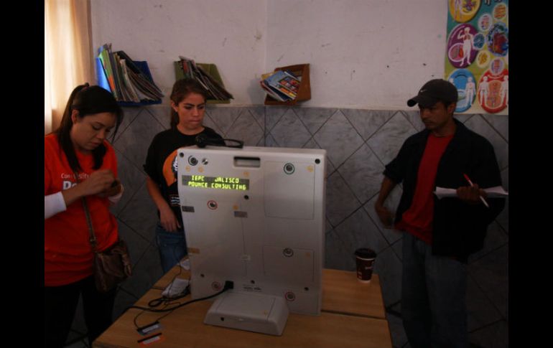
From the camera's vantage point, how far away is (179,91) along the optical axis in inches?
81.4

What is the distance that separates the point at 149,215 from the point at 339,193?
4.58ft

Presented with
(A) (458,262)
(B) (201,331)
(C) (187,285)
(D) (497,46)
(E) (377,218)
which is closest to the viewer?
(B) (201,331)

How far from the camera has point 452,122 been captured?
2092 mm

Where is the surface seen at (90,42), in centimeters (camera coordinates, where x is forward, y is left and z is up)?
(227, 111, 78)

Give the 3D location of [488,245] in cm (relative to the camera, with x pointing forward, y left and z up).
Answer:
(243, -135, -46)

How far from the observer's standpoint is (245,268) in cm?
131

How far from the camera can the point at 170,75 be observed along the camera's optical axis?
2715 millimetres

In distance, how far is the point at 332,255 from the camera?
294 centimetres

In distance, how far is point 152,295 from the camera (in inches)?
55.2

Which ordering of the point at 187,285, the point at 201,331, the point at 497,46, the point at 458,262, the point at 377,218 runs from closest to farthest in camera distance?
the point at 201,331 < the point at 187,285 < the point at 458,262 < the point at 497,46 < the point at 377,218

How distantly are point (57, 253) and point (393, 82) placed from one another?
88.6 inches

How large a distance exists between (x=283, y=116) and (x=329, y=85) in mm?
430

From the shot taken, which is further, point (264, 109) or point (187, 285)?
point (264, 109)

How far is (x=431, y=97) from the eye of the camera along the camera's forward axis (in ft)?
6.74

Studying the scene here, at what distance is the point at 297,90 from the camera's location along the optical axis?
2777 millimetres

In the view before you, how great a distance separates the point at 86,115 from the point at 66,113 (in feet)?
0.26

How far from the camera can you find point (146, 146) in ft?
8.66

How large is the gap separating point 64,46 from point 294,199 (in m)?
1.72

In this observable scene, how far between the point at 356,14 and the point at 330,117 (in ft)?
2.43

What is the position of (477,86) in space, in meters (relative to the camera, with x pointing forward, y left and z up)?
(2.38, -1.26, 0.55)

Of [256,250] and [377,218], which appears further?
[377,218]

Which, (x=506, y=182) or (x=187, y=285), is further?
(x=506, y=182)
